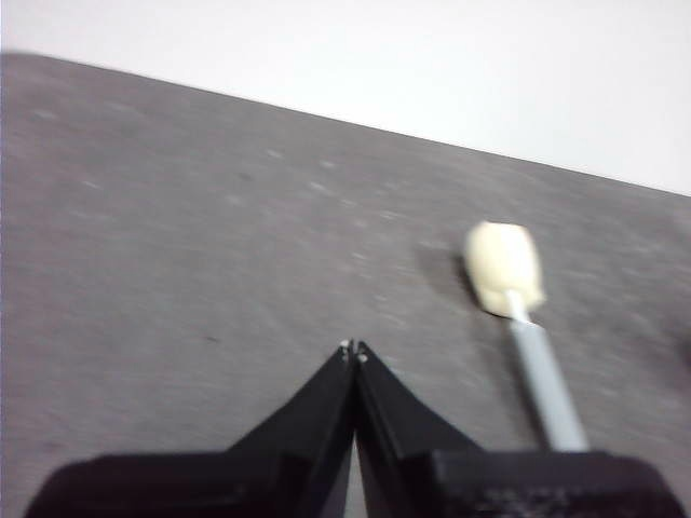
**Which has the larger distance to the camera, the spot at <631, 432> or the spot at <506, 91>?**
spot at <506, 91>

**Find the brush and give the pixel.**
<516, 313>

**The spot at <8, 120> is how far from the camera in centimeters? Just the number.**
47.1

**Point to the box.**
box not found

